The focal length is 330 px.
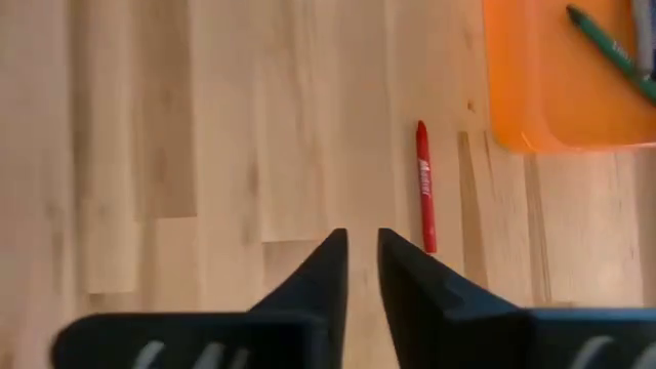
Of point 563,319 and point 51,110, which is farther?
point 51,110

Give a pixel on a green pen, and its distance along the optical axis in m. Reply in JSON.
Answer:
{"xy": [605, 46], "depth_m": 0.215}

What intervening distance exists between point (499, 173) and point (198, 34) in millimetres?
228

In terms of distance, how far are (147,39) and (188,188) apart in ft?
0.356

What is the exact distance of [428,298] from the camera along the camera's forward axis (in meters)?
0.063

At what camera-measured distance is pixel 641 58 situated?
0.213 meters

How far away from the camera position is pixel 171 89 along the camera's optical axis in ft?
0.752

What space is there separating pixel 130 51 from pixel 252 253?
0.165m

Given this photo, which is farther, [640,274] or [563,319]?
[640,274]

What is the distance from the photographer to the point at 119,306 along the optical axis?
0.740ft

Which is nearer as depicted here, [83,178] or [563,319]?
[563,319]

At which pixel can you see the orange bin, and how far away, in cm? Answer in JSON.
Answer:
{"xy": [555, 71], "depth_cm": 22.3}

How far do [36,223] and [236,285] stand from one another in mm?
147

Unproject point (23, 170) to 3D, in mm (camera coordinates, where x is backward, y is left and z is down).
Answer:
(-230, 218, -10)

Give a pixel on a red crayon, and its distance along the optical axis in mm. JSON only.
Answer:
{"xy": [425, 185], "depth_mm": 222}

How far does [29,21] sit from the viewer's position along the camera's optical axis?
23.3 cm

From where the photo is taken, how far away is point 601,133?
0.722 feet

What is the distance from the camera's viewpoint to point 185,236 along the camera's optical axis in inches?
8.90

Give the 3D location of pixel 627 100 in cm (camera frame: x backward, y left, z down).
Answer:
(-22.0, -19.5, -5.6)

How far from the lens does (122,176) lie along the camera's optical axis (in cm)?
22.8
